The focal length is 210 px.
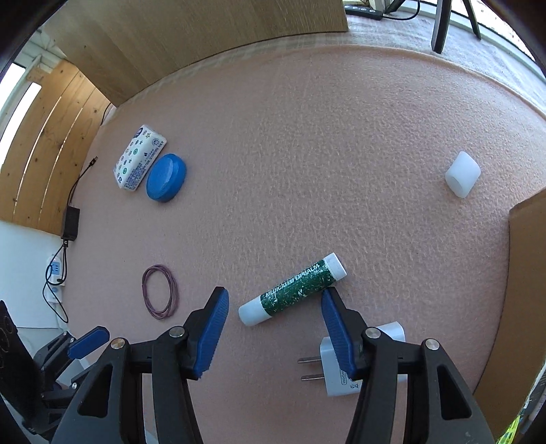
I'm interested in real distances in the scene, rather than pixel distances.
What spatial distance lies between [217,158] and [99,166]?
0.342 m

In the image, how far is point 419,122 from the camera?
0.379 ft

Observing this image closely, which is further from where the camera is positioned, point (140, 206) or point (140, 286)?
point (140, 206)

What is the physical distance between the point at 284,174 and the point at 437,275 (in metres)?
0.126

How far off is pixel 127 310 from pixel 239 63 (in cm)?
33.3

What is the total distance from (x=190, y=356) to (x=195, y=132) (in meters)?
0.210

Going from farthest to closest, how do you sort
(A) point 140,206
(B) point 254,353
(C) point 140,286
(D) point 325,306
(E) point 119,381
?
(A) point 140,206, (C) point 140,286, (B) point 254,353, (D) point 325,306, (E) point 119,381

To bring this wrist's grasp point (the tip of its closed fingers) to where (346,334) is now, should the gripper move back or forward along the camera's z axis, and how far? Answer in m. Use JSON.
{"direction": "back", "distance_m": 0.053}

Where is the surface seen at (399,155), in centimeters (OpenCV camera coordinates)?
(8.7, -5.7, 12.0)

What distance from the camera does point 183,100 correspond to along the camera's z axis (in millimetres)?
222

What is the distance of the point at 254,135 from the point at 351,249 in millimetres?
121

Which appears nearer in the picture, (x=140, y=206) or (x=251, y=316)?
(x=251, y=316)

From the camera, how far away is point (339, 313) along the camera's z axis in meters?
0.090

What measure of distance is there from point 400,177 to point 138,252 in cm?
25.0

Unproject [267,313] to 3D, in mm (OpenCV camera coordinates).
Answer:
(-4, 46, 123)

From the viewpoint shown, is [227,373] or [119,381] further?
[227,373]

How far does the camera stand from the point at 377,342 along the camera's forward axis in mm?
68

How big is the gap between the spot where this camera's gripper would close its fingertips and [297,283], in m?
0.020

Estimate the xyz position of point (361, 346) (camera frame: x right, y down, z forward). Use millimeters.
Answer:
(34, 42, 69)

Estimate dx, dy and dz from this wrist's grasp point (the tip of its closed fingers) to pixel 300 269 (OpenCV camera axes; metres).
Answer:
(0.016, -0.016, 0.003)

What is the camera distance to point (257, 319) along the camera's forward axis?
0.125 metres

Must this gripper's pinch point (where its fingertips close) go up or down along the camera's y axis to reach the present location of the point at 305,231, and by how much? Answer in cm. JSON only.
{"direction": "up", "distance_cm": 4.1}

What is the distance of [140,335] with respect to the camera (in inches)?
7.04

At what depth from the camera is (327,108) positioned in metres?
0.145

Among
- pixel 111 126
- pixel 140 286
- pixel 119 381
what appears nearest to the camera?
pixel 119 381

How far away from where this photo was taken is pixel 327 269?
11.3cm

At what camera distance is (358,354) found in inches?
2.60
